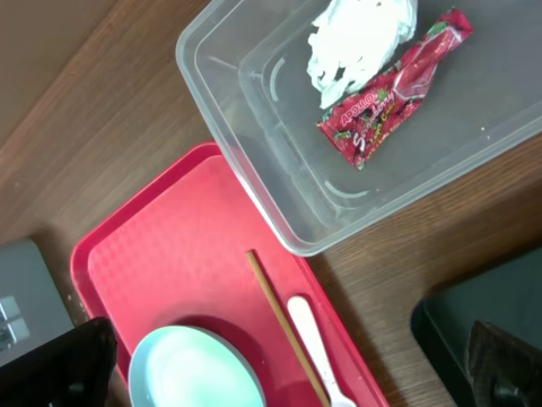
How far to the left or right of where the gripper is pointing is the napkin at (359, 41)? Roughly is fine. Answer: Maybe 5 centimeters right.
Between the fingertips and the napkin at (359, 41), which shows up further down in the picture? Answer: The fingertips are further down in the picture.
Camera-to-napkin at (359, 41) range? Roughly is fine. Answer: Looks like 28 centimeters.
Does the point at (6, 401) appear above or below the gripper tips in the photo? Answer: In the photo, the point at (6, 401) is below the gripper tips.
